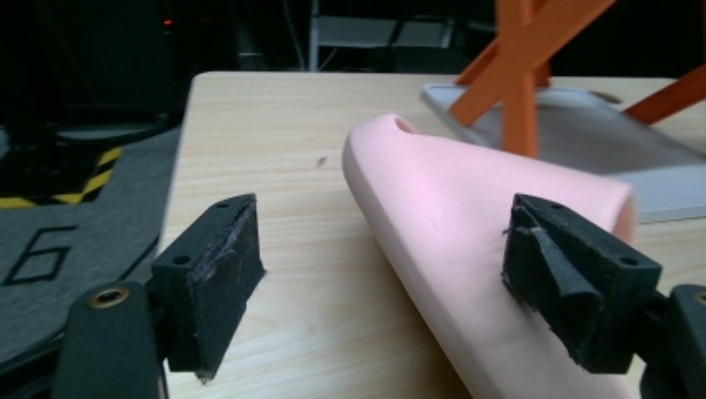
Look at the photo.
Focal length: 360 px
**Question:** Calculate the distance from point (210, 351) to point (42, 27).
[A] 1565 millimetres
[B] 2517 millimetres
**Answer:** [A] 1565 millimetres

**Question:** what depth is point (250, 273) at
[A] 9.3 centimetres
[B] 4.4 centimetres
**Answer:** [A] 9.3 centimetres

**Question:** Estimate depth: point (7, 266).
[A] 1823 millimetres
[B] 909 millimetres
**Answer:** [B] 909 millimetres

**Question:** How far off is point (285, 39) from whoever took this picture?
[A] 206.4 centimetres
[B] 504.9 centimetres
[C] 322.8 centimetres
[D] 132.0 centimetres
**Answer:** [A] 206.4 centimetres

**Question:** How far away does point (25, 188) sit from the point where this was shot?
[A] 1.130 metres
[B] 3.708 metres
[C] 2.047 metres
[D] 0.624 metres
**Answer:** [A] 1.130 metres

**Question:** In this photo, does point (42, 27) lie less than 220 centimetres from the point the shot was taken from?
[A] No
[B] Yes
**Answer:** [B] Yes

